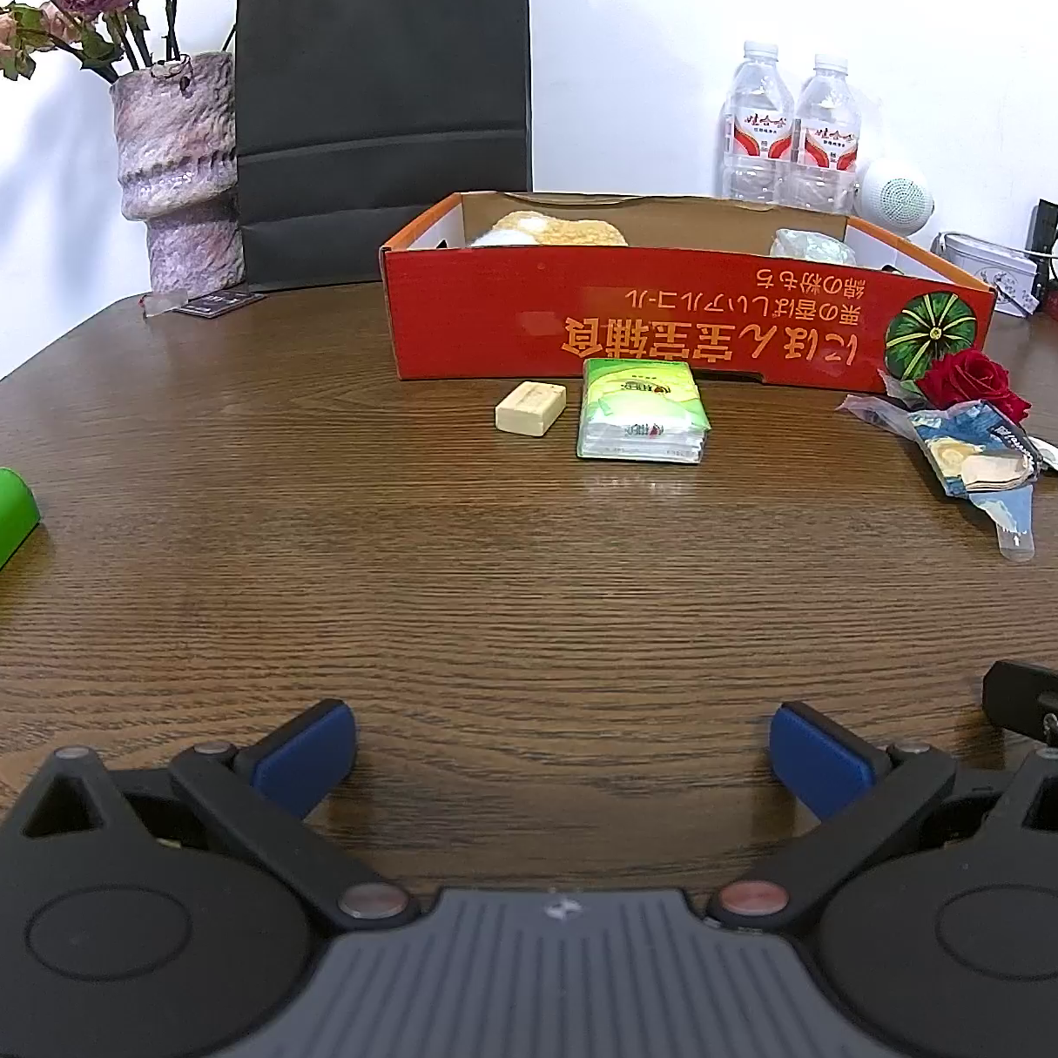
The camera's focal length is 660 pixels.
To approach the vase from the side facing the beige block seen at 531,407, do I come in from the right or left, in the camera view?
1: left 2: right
2
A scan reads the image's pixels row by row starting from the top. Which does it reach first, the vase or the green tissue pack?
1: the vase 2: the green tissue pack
1
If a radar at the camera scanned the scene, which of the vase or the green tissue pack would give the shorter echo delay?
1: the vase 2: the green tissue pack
2
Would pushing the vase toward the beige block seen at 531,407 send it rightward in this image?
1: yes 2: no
1
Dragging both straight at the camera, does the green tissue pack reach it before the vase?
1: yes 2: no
1
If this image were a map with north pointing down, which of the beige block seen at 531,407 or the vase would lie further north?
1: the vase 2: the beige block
2
